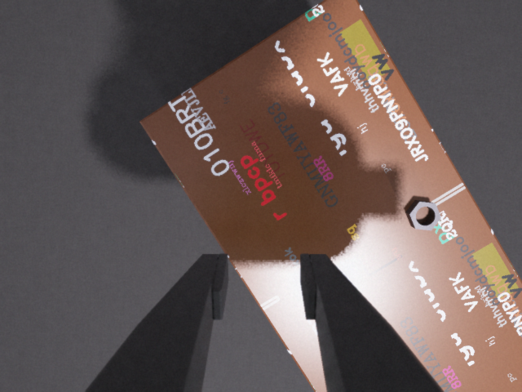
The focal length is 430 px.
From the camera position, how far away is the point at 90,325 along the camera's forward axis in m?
0.25

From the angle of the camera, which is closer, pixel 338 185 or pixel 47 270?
pixel 338 185

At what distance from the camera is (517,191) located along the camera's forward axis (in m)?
0.24

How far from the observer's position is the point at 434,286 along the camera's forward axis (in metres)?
0.16

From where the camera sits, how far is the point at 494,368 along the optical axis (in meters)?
0.16

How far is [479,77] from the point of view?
0.23m

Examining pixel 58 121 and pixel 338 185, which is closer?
pixel 338 185

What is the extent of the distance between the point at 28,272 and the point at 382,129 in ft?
0.70

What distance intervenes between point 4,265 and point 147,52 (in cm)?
14.7

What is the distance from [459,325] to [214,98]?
12.2 cm

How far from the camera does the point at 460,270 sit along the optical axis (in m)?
0.16

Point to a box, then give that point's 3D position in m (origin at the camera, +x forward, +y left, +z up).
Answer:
[344, 192], at (0.154, -0.030, 0.001)

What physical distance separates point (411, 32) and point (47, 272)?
0.24m

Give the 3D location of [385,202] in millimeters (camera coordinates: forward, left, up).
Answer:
(154, -45, -2)

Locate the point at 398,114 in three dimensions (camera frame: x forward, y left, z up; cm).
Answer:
(15.1, -4.8, 2.9)

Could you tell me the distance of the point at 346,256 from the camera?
0.16 m

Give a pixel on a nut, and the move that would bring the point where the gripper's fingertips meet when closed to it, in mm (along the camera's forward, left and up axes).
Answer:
[432,219], offset (31, -60, 12)

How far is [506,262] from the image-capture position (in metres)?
0.16
